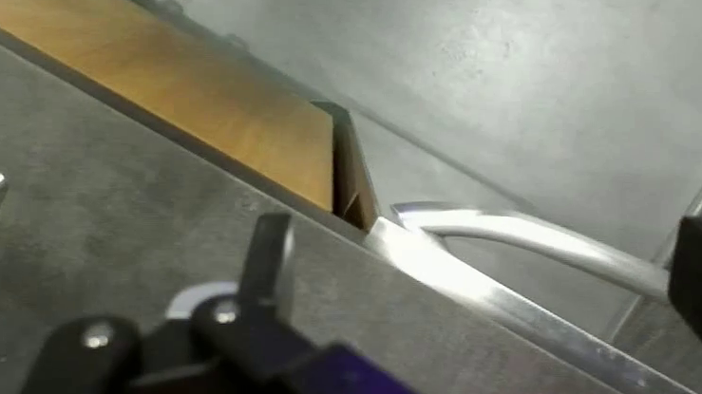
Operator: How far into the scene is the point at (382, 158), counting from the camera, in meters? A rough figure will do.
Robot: About 1.25 m
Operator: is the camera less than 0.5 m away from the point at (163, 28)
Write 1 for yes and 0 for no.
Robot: 0
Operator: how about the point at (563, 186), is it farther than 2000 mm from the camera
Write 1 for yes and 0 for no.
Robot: 0
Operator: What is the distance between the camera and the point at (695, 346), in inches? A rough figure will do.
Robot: About 53 in
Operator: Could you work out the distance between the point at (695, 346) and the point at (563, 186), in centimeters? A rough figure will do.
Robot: About 41 cm
